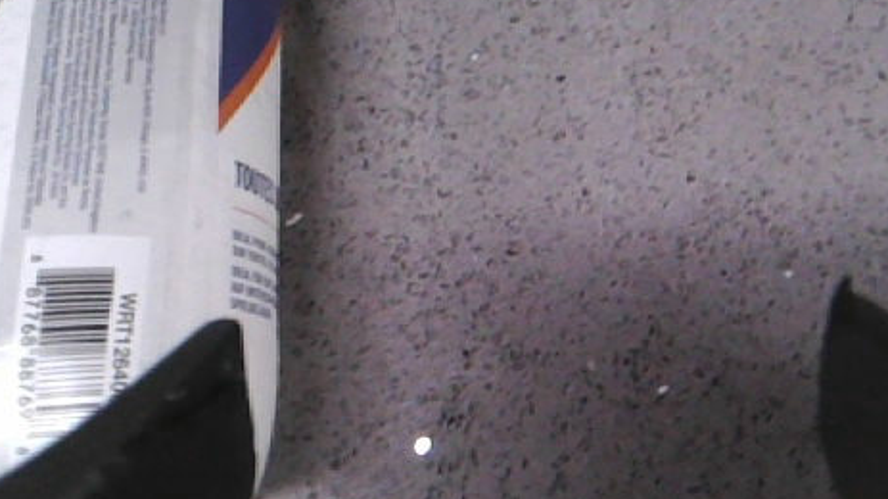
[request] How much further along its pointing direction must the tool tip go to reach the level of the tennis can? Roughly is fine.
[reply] The tennis can is 8 cm ahead.
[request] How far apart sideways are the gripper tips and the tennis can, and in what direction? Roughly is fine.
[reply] Roughly 9 cm left for the tennis can.
